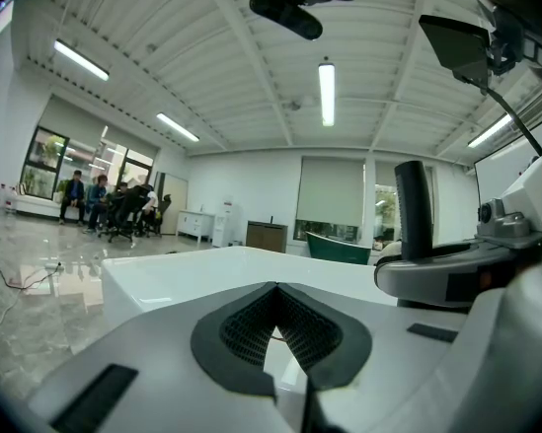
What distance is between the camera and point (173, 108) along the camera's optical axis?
7.379 feet

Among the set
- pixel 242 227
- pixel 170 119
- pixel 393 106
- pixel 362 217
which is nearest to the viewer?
pixel 393 106

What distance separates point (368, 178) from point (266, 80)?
9.497 feet

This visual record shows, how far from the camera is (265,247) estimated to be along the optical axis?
294.0 cm

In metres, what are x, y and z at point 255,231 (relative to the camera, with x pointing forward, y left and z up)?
(3.009, 0.321, -0.302)

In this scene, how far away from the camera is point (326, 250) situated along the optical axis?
8.059 ft

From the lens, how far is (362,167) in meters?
3.116

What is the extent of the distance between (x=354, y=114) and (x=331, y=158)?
126.0cm

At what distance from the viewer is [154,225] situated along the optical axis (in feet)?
10.413

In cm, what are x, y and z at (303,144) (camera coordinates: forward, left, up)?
(324.6, -76.4, 170.2)

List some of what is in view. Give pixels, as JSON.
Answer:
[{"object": "hall", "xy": [116, 205]}]

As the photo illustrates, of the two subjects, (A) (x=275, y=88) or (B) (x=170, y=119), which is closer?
(A) (x=275, y=88)

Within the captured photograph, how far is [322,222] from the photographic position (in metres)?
3.330

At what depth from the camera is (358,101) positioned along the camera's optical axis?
1.830 m

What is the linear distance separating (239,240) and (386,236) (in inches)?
138.90

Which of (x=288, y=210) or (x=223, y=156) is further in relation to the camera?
(x=223, y=156)

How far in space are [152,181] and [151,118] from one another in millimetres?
1750

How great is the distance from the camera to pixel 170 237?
3.504 m
